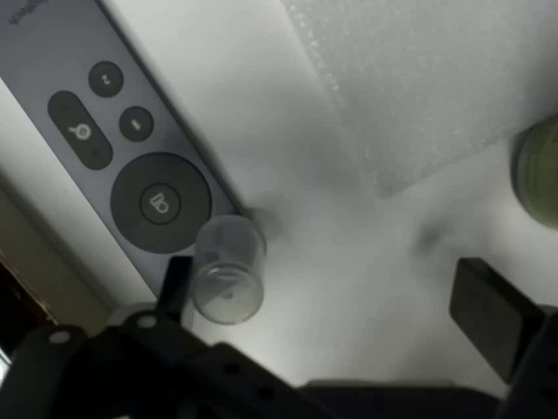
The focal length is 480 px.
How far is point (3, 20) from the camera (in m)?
0.18
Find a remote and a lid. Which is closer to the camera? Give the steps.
Remote: pixel (86, 124), depth ≈ 18.1 cm
Lid: pixel (226, 275), depth ≈ 14.4 cm
Compare the depths: 14.4 < 18.1
Closer: lid
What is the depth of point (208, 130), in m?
0.18
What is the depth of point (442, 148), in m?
0.18
